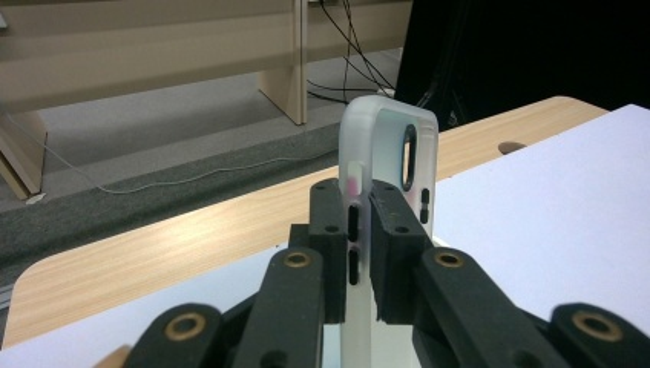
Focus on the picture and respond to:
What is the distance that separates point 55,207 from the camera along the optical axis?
125.2 cm

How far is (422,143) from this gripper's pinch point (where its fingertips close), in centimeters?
4.7

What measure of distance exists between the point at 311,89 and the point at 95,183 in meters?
1.274

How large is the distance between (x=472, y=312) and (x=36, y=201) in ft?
5.487

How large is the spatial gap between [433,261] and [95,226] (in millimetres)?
1407

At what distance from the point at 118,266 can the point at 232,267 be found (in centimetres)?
10.6

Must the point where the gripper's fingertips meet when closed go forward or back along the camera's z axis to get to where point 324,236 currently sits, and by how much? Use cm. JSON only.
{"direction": "back", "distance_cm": 3.3}

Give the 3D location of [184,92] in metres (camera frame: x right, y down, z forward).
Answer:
(-0.867, -0.568, 2.053)

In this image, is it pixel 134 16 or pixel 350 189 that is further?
pixel 134 16

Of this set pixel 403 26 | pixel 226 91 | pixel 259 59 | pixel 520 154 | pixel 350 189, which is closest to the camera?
pixel 350 189

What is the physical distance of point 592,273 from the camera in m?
0.263

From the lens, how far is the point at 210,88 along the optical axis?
2116 millimetres

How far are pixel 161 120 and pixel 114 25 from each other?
69.9 centimetres

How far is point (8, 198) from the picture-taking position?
4.203 feet

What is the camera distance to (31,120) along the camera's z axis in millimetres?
1430

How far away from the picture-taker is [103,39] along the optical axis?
1.147 meters

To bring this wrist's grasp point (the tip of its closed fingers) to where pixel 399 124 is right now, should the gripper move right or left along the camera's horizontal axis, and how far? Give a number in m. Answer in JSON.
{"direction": "right", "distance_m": 0.019}

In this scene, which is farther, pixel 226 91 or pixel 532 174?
pixel 226 91

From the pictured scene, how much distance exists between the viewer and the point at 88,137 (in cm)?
163.6

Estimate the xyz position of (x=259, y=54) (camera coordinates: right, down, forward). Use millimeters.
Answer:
(-283, -568, 1449)

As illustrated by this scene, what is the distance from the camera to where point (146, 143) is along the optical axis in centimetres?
161.2

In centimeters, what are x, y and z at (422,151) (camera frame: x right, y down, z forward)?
(4.1, -1.4, 14.0)

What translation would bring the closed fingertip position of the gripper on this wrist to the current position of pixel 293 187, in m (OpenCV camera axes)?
(-0.045, -0.004, 0.263)

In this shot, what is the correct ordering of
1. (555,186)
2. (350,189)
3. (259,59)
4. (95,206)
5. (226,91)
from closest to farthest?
(350,189) → (555,186) → (95,206) → (259,59) → (226,91)

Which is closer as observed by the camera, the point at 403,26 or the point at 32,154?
the point at 32,154

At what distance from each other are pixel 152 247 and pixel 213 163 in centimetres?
125.7

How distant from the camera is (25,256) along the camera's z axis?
107.7 cm
